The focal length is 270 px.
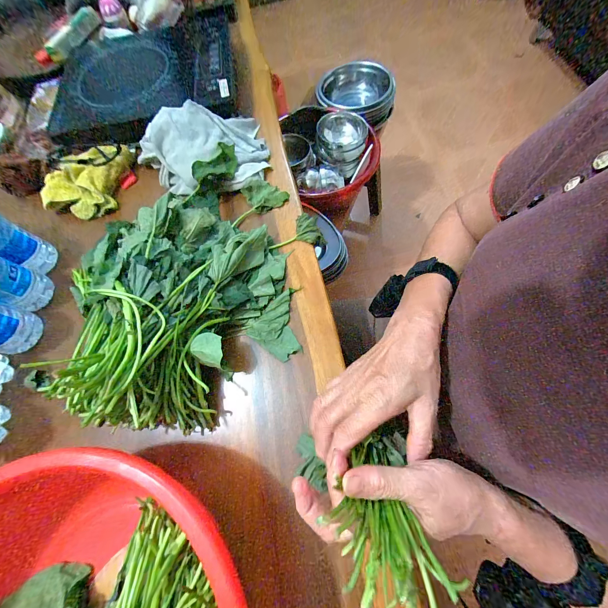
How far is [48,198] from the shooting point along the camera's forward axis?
479mm

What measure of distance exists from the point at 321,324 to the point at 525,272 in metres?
0.22

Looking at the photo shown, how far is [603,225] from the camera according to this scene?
0.18 metres

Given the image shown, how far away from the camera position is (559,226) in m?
0.19

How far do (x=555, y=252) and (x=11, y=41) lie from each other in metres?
1.28

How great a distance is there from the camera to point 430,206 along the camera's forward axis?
50.16 inches

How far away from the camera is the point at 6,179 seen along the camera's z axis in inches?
19.66

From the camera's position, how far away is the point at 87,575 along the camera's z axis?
290 mm

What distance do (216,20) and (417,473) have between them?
3.289 feet

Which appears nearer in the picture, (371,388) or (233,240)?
(371,388)

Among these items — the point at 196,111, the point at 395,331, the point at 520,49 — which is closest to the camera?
the point at 395,331

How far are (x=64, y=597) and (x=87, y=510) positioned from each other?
2.78 inches

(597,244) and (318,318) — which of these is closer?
(597,244)

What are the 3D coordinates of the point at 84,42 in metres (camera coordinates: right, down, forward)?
(-0.485, -0.578, 0.600)

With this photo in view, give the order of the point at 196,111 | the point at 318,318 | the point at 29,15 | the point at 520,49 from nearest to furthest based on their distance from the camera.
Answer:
1. the point at 318,318
2. the point at 196,111
3. the point at 29,15
4. the point at 520,49

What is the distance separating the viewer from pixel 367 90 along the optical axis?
0.85 m

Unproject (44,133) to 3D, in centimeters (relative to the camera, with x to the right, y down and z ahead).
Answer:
(-49.8, -32.8, 52.1)

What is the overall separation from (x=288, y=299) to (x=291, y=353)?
3.01 inches

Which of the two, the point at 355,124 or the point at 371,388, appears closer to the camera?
the point at 371,388

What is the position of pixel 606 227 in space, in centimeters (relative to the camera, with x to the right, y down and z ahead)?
(19.8, -5.0, 17.8)

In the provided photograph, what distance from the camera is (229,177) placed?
448 millimetres

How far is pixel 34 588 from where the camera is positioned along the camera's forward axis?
29.0cm

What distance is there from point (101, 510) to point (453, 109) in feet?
6.75
